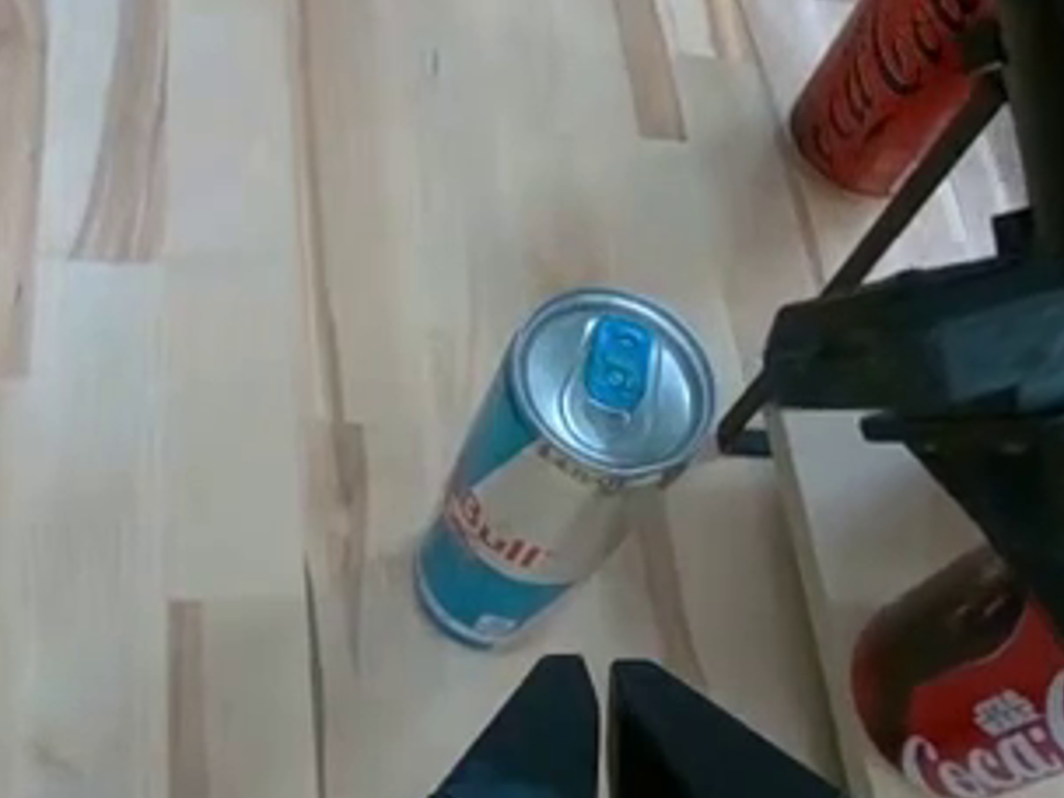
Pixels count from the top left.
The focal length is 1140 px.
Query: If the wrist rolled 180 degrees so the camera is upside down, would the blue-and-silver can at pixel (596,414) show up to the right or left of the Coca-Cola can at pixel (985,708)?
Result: right
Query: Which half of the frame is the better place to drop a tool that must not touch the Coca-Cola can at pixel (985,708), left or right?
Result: left
